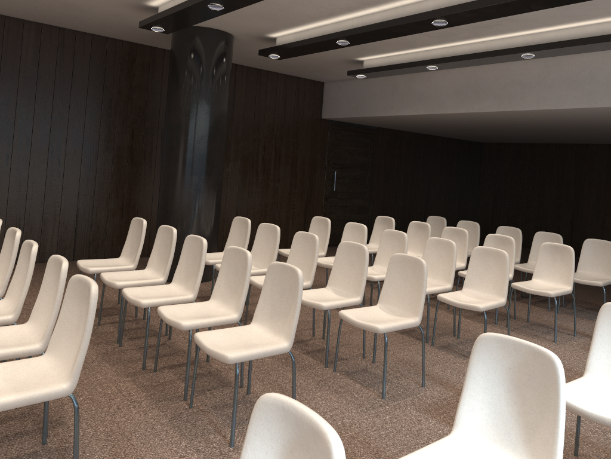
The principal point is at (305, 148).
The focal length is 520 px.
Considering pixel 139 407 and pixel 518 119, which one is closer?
pixel 139 407

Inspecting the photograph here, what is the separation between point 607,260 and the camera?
624 cm

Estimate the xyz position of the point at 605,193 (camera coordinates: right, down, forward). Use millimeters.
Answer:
(6338, 942, 11032)

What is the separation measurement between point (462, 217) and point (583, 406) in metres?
10.7

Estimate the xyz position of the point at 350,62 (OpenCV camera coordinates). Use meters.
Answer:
(0.69, -1.31, 7.97)

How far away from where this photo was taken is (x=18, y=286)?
3.50 m

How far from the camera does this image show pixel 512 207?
1262 centimetres

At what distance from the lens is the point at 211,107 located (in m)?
6.51

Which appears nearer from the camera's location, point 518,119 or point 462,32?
point 462,32

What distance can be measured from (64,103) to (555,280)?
21.1 ft

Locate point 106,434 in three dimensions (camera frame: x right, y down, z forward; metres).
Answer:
(-1.08, 1.55, 2.83)

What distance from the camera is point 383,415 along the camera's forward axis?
329 cm

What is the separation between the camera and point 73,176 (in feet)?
23.5

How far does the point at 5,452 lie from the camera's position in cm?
260

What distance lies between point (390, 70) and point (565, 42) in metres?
2.37

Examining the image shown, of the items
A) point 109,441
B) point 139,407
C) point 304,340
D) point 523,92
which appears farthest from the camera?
point 523,92

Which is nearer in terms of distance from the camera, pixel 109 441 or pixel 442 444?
pixel 442 444

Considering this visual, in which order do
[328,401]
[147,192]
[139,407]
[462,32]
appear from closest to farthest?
[139,407] < [328,401] < [462,32] < [147,192]

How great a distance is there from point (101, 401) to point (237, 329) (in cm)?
92

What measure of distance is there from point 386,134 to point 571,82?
5009 millimetres

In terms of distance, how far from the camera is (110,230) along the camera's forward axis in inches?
295

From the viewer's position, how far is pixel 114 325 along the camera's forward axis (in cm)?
464

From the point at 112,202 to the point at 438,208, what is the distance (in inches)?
301
